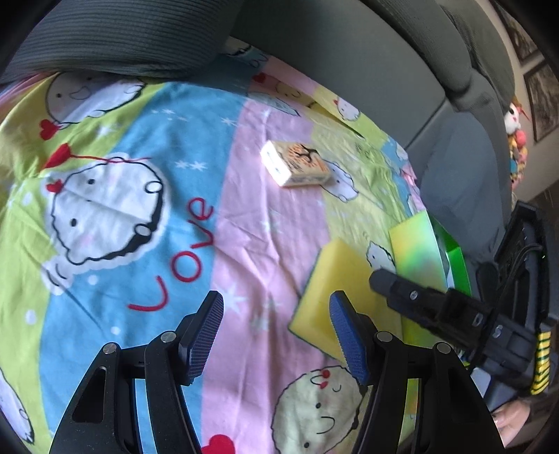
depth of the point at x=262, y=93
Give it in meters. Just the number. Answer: 0.337
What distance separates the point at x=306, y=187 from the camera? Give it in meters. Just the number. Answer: 0.246
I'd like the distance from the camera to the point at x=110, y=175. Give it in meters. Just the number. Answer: 0.133
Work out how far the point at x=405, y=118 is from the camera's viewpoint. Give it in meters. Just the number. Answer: 0.458
